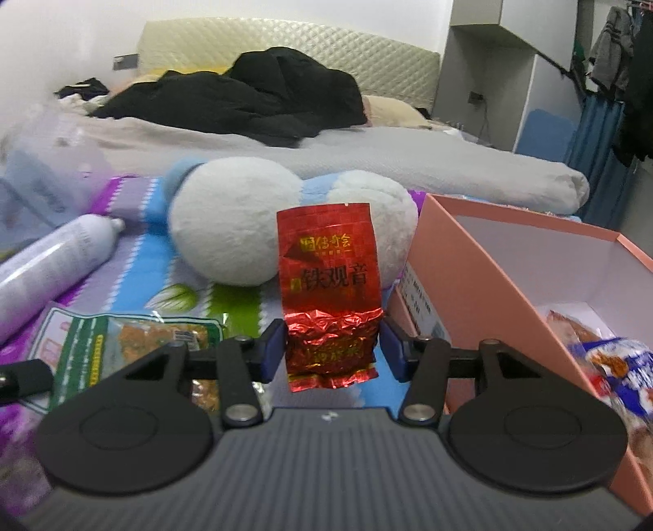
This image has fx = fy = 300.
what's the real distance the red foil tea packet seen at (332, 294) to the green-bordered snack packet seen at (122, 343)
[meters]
0.158
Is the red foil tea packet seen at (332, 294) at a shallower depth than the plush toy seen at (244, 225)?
Yes
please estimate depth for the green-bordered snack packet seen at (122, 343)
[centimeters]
17.0
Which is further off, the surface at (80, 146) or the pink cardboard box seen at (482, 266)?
surface at (80, 146)
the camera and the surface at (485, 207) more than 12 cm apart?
Yes
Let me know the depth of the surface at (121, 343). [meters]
0.170
